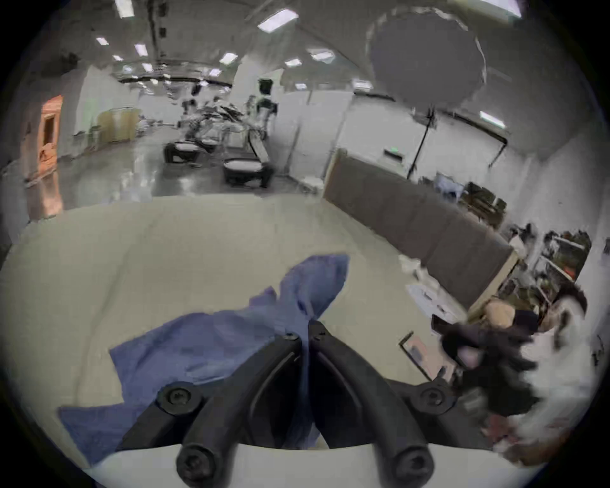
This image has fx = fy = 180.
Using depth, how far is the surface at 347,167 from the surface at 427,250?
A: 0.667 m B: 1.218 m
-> A: 0.667 m
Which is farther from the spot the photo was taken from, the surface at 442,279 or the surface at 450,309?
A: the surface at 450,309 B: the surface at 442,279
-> B: the surface at 442,279
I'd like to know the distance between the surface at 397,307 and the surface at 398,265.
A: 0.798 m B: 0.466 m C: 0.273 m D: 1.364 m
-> C: 0.273 m
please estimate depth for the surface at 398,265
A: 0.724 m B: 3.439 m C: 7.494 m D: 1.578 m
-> A: 0.724 m
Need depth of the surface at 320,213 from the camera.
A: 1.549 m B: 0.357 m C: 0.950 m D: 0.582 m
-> C: 0.950 m
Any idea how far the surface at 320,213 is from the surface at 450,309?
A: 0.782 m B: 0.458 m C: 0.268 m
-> A: 0.782 m
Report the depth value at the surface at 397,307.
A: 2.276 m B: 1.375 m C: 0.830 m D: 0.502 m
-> D: 0.502 m
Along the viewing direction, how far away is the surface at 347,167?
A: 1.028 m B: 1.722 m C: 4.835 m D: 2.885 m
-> A: 1.028 m
